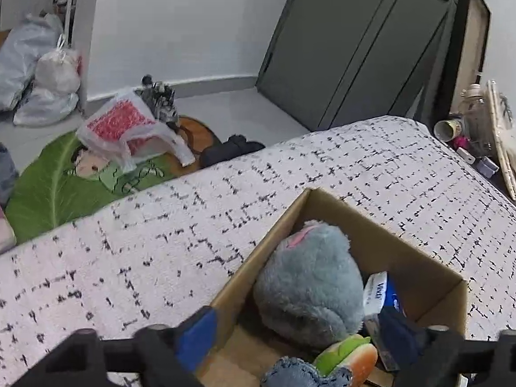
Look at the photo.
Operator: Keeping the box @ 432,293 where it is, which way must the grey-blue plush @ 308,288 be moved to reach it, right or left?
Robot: right
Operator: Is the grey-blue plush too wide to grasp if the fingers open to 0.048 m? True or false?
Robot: true
